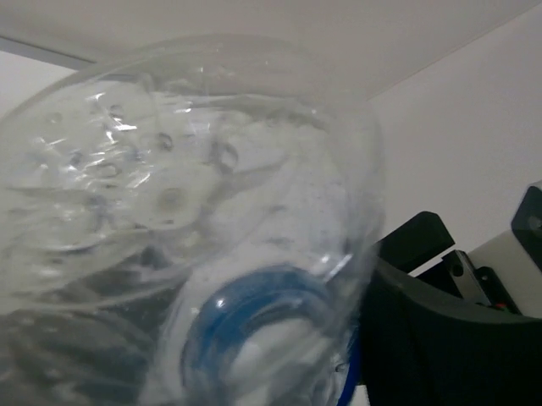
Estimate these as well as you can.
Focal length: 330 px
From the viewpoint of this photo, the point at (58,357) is 60 millimeters away.
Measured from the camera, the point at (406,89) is 753 millimeters away.
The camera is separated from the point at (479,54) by 653 millimeters.
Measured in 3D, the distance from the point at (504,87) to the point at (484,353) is 760 millimeters.
